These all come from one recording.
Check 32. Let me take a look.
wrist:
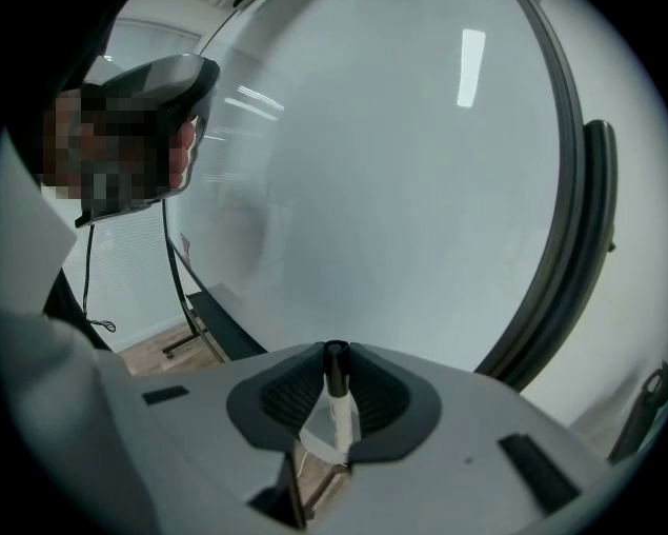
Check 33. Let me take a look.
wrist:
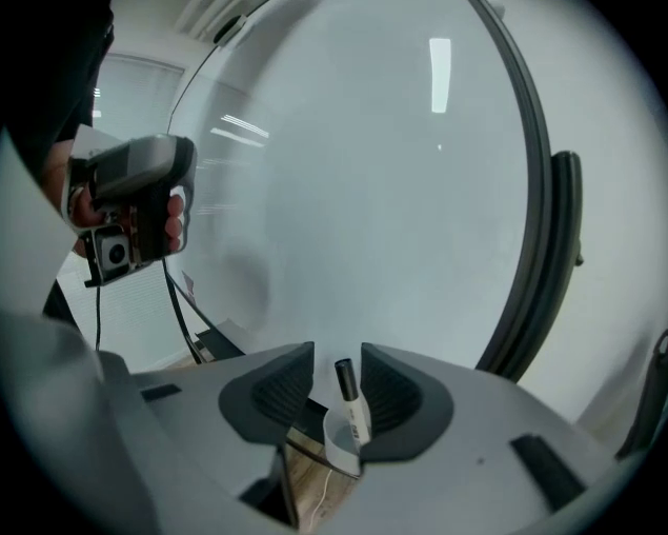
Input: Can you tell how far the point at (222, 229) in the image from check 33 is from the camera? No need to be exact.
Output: 226 mm.
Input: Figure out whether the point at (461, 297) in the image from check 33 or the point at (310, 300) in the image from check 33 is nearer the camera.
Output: The point at (461, 297) in the image from check 33.
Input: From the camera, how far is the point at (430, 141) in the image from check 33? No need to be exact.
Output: 89 mm.
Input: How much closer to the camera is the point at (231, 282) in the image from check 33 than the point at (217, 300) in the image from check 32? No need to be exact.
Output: 36 mm.
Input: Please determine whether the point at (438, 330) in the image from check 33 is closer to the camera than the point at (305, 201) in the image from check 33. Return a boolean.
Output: True
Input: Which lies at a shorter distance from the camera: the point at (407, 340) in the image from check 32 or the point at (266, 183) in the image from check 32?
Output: The point at (407, 340) in the image from check 32.
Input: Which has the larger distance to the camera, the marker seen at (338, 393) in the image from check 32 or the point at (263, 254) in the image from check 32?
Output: The point at (263, 254) in the image from check 32.
